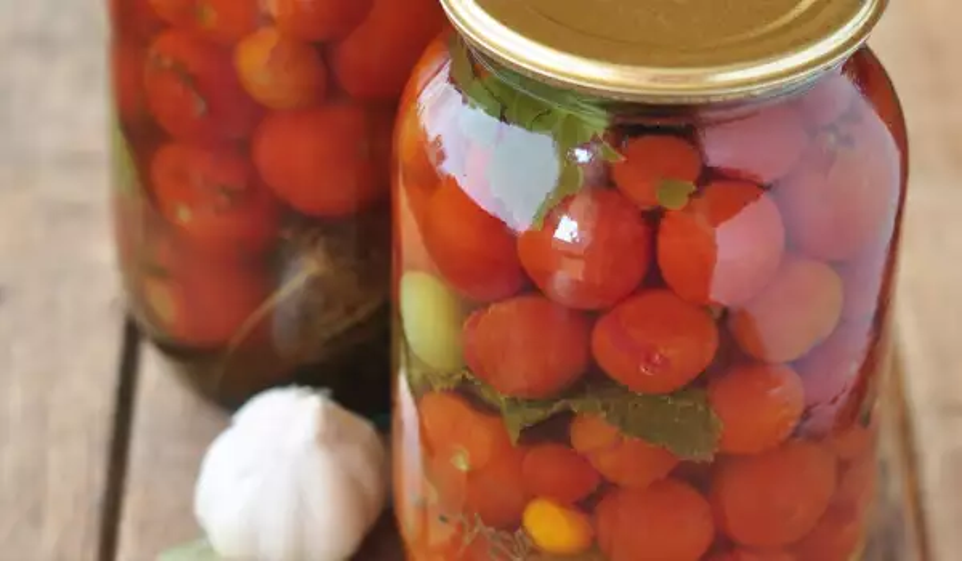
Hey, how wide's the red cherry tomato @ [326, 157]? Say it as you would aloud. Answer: Three centimetres
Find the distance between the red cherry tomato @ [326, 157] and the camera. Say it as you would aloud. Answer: Fifty-two centimetres
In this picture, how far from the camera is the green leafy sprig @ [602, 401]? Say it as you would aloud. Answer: Forty-six centimetres
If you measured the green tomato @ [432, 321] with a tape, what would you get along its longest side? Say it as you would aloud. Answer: Two centimetres
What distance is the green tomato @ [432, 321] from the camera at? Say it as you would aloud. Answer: Forty-nine centimetres
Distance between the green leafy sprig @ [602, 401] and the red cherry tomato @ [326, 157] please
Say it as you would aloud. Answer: Ten centimetres
